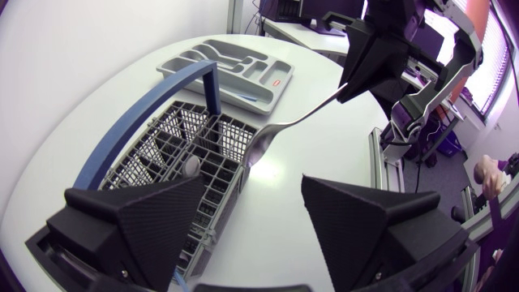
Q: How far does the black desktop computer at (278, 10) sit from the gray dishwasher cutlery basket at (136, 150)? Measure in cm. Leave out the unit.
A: 130.6
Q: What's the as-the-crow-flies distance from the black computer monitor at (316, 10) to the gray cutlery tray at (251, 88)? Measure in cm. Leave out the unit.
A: 98.1
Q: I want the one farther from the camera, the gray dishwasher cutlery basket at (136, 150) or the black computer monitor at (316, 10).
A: black computer monitor
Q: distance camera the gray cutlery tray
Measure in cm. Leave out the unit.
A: 48.4
